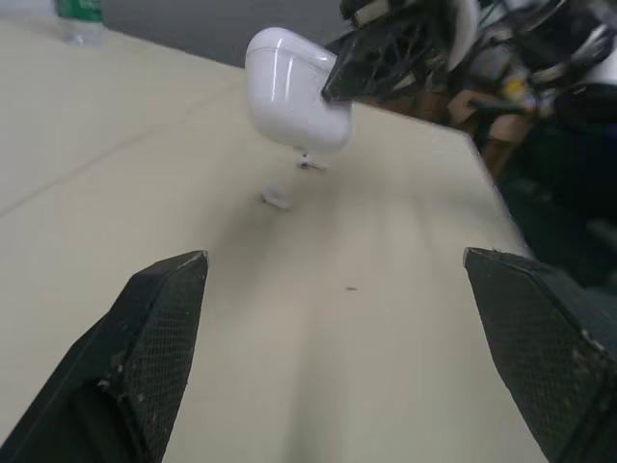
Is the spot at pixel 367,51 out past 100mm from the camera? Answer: Yes.
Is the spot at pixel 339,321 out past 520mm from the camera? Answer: No.
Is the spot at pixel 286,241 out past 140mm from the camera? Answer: Yes.
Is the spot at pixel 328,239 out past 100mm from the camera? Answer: Yes.
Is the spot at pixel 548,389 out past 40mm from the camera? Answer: Yes.
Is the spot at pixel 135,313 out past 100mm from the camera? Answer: No.
